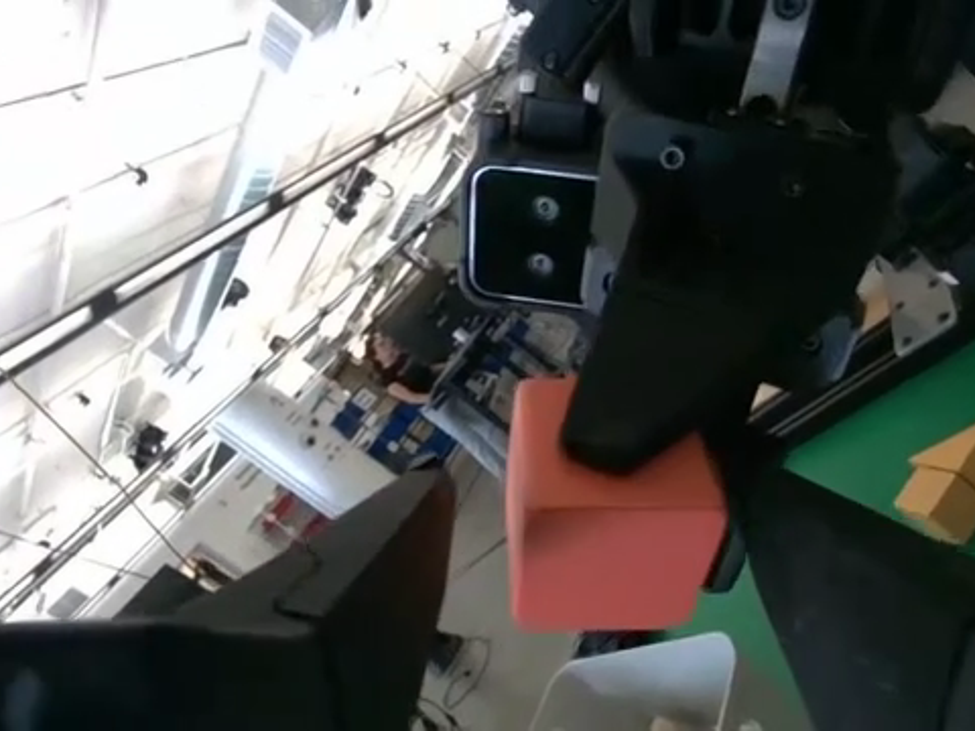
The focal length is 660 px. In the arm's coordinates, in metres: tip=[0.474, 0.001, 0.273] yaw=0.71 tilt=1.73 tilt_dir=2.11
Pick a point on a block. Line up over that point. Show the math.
Block: at (608, 533)
Going straight down, the gripper lands at: (600, 486)
Error right in the picture ≈ -0.003 m
Error up in the picture ≈ -0.014 m
Picture right, in the arm's axes = (cos(yaw), sin(yaw)) = (cos(0.71), sin(0.71)) = (0.758, 0.652)
Picture up, in the arm's axes = (-sin(yaw), cos(yaw)) = (-0.652, 0.758)
Move = error right * picture right + error up * picture up = -0.003 * (0.758, 0.652) + (-0.014) * (-0.652, 0.758) = (0.007, -0.013) m
Goal = tip + move = (0.474, 0.001) + (0.007, -0.013) = (0.481, -0.012) m
Length of the move = sqrt(0.007^2 + (-0.013)^2) = 0.015 m
Lined up before the move (within 0.02 m)? 0.015 < 0.02, so yes
